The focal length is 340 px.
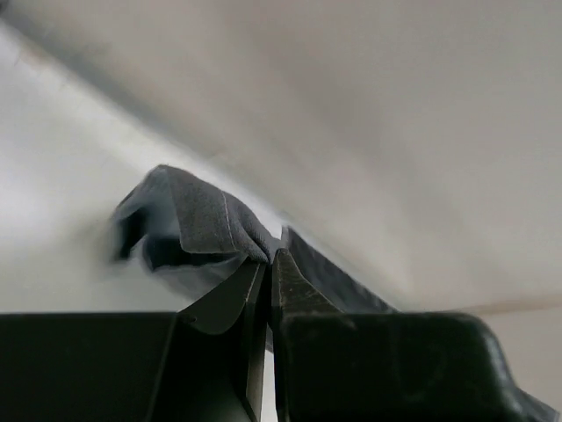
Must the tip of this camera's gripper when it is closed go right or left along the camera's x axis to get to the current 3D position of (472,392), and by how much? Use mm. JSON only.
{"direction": "right", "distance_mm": 22}

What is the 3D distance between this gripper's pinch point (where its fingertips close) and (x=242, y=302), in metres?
0.06

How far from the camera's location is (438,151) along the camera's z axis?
49.9 centimetres

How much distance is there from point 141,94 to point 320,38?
0.29 meters

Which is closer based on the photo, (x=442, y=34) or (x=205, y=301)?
(x=205, y=301)

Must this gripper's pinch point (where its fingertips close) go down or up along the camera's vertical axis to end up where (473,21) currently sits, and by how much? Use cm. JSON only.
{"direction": "up", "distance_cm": 21.5}

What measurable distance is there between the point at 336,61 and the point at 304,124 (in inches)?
4.48

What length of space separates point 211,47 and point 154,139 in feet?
0.55

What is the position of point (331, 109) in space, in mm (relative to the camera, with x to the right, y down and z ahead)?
(67, -148, 479)

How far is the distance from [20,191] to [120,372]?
1.499 feet

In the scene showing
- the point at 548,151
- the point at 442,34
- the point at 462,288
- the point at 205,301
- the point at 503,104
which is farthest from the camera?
the point at 462,288

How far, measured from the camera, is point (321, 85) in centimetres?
45.1

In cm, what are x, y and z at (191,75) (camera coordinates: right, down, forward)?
(-12.9, -19.8, 48.1)

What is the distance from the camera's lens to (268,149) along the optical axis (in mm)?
573

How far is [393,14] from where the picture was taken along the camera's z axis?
1.181 ft

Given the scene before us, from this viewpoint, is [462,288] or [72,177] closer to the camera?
[72,177]

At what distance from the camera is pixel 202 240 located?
103 mm

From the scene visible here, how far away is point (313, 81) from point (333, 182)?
204 millimetres

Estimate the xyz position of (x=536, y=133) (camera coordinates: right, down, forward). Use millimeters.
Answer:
(327, -107, 438)

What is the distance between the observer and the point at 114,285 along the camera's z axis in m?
0.43

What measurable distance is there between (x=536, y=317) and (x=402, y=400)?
1.05 m

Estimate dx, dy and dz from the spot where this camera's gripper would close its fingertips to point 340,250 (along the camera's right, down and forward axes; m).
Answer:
(0.137, 0.063, 0.647)

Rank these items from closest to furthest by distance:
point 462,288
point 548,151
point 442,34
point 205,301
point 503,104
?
point 205,301, point 442,34, point 503,104, point 548,151, point 462,288

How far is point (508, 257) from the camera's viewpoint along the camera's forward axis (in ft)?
2.24

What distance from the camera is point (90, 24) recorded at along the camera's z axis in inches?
17.67

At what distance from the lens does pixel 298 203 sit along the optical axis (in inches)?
26.87

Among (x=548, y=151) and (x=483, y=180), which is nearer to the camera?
(x=548, y=151)
